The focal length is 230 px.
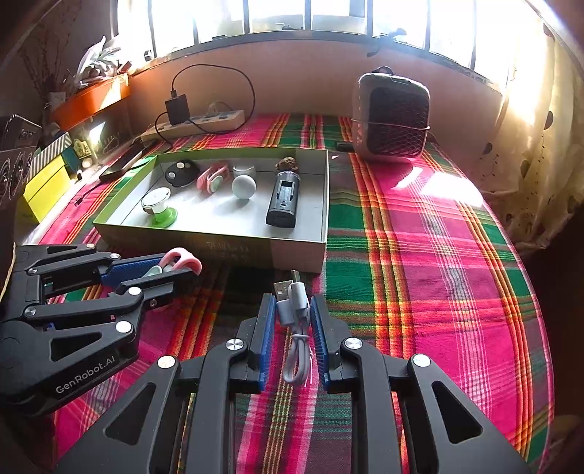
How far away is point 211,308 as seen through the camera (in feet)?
0.50

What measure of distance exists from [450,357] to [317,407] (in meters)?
0.10

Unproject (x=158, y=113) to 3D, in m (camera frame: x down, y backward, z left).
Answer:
(-0.379, -0.486, 0.382)

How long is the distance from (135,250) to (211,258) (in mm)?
95

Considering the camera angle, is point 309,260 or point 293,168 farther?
point 293,168

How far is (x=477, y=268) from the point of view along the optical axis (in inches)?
6.54

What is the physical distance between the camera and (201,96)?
1.501 feet

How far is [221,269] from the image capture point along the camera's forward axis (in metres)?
0.18

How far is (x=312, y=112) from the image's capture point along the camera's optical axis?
1.550 feet

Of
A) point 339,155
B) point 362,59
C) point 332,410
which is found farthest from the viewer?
point 362,59

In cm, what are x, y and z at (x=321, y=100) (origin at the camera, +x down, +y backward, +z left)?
(-33.7, -44.6, -7.2)

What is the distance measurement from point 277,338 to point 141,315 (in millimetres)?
87

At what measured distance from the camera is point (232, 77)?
0.42m

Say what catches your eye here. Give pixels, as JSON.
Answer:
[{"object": "folded grey USB cable", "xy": [294, 320]}]

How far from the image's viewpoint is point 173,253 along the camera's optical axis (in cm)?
13.5

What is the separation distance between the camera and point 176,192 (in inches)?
9.92

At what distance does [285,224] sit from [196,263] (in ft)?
0.30
